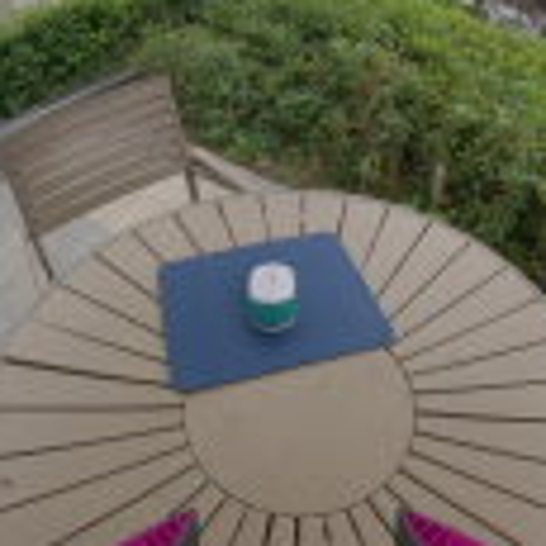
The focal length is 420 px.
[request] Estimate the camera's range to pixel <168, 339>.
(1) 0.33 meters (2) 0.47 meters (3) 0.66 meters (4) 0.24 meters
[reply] 2
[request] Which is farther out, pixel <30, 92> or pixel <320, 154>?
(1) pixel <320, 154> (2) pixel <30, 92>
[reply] 2
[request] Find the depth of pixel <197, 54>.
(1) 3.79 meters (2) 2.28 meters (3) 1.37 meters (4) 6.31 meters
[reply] 2
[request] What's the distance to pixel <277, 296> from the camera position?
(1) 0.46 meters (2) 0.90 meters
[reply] 1
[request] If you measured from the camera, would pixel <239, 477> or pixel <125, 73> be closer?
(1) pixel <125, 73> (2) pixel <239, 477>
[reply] 2
